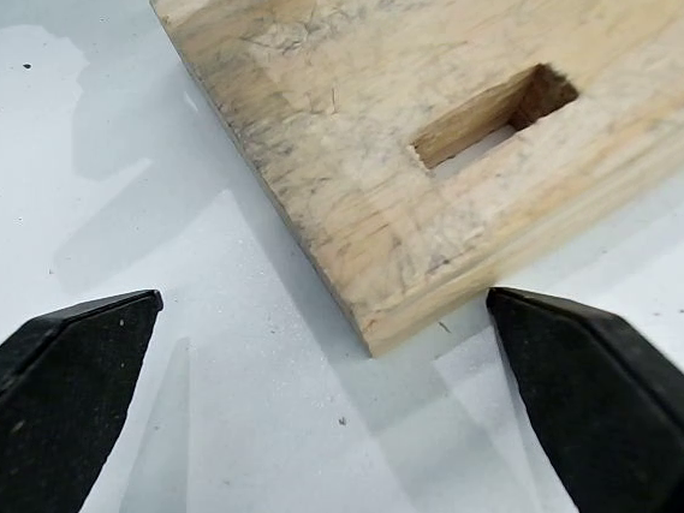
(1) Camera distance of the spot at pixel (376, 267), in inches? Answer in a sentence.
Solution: The camera is 2.9 inches from the spot at pixel (376, 267).
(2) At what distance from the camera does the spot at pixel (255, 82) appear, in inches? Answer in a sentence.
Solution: I'd say 4.0 inches.
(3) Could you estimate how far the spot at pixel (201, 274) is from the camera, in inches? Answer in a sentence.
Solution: It's roughly 4.3 inches from the lens.
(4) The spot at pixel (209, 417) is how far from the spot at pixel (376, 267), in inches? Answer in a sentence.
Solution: The distance is about 2.3 inches.
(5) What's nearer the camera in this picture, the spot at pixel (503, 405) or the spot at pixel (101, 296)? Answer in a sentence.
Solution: The nearer one is the spot at pixel (503, 405).
